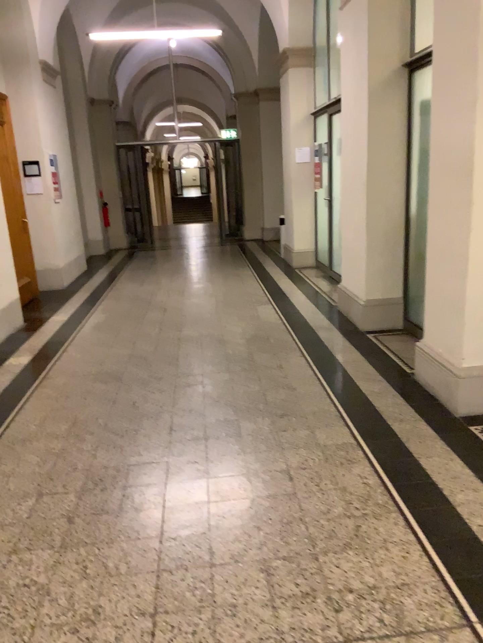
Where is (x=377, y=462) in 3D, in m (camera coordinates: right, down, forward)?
(0.67, 0.73, 2.64)

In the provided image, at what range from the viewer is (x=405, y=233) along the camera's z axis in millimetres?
4637

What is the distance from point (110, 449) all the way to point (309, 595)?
146 cm

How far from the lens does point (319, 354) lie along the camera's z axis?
4.20 metres

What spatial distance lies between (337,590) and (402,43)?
13.3 ft

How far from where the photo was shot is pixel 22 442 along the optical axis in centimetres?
308

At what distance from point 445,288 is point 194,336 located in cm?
235

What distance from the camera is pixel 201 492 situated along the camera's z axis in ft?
8.17

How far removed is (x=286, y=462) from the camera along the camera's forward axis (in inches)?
106

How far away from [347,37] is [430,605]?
4.49 meters

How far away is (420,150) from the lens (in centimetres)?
433

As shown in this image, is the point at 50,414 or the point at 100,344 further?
the point at 100,344

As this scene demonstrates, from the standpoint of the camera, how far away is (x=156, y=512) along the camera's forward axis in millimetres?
2359

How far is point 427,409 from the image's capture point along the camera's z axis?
3.17 m

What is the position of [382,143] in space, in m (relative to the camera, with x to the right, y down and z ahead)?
(1.18, -1.42, 4.43)

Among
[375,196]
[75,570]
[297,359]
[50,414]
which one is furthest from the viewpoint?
[375,196]

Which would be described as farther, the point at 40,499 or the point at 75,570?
the point at 40,499

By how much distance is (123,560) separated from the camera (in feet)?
6.80

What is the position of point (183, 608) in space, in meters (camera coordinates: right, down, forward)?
(-0.19, 1.00, 1.83)

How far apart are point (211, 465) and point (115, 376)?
1.52 meters

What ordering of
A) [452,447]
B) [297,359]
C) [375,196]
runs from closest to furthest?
[452,447]
[297,359]
[375,196]

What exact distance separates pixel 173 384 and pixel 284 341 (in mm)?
1169

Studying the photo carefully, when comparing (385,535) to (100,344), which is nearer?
(385,535)
